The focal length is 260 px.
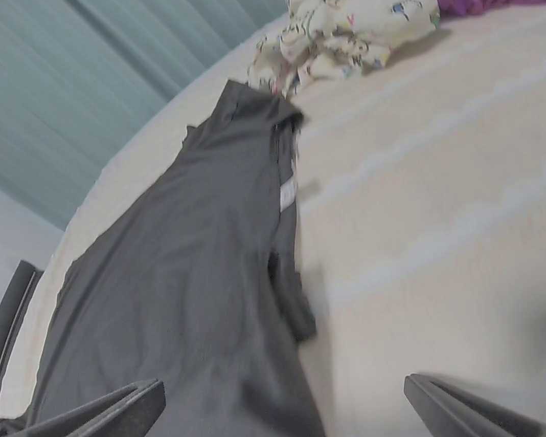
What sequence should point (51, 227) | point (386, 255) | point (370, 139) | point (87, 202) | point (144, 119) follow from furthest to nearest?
point (51, 227) → point (144, 119) → point (87, 202) → point (370, 139) → point (386, 255)

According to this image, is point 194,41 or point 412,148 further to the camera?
point 194,41

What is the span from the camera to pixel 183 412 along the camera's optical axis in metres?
0.128

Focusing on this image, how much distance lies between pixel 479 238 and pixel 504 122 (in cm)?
8.7

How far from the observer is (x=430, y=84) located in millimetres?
186

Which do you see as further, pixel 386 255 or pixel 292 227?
pixel 292 227

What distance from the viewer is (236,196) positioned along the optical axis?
9.42 inches

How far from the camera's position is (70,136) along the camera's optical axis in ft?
5.227

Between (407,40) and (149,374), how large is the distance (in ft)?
1.191

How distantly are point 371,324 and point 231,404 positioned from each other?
3.24 inches

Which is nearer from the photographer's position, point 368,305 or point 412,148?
point 368,305

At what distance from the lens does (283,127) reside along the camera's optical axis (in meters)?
0.251

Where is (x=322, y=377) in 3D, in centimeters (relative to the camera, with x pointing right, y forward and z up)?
(2.3, 10.7, -7.2)

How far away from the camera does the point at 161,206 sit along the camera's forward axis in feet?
1.118

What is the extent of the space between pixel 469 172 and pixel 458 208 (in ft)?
0.082

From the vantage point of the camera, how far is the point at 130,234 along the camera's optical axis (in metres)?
0.362

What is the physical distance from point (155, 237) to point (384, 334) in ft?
0.900

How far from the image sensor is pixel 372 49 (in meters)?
0.228

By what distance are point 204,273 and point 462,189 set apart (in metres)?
0.183

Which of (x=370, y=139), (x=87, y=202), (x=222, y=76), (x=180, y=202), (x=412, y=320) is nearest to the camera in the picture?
(x=412, y=320)

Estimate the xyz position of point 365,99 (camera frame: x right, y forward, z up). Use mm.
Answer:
(82, 224, 108)

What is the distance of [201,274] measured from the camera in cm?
20.3

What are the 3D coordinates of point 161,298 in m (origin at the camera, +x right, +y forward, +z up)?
(-0.099, 0.217, -0.069)
